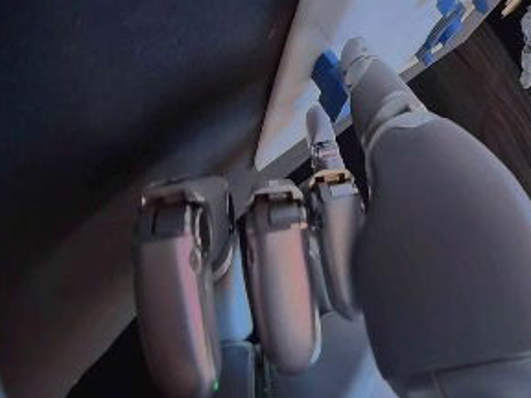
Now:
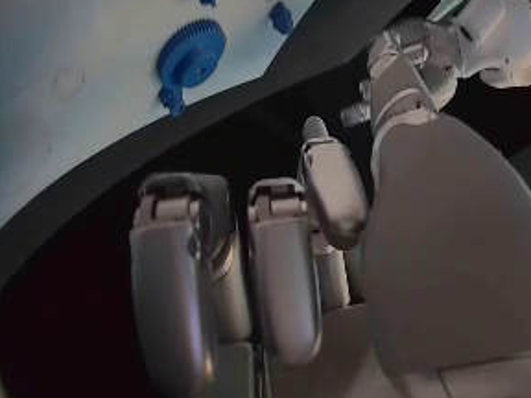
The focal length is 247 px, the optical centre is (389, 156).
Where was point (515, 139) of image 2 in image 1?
out of view
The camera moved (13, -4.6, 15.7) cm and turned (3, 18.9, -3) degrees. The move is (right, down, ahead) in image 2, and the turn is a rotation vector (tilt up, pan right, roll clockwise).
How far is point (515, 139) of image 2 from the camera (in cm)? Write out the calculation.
In image 1: out of view, so can't triangulate
Depth ~ 295.0 cm
